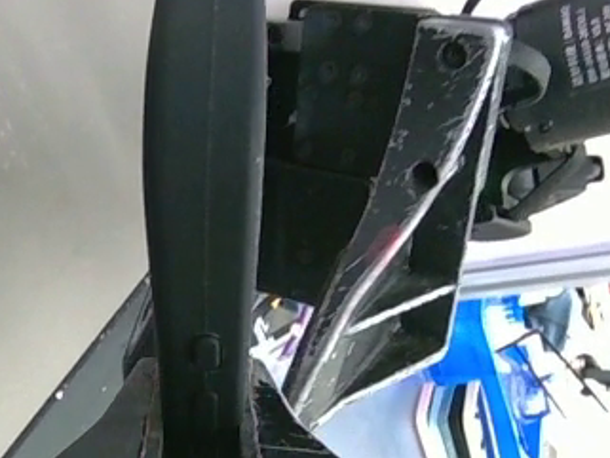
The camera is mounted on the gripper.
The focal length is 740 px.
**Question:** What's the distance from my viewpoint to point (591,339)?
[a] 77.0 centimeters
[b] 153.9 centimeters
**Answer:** b

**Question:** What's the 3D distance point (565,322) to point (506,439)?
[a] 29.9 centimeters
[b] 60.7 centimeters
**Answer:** b

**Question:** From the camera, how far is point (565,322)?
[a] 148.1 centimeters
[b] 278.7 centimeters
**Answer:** a

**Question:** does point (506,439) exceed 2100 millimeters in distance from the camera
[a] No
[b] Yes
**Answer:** a

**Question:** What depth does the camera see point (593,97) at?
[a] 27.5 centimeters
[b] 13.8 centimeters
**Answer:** a

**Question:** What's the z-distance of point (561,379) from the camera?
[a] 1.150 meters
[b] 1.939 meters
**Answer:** a

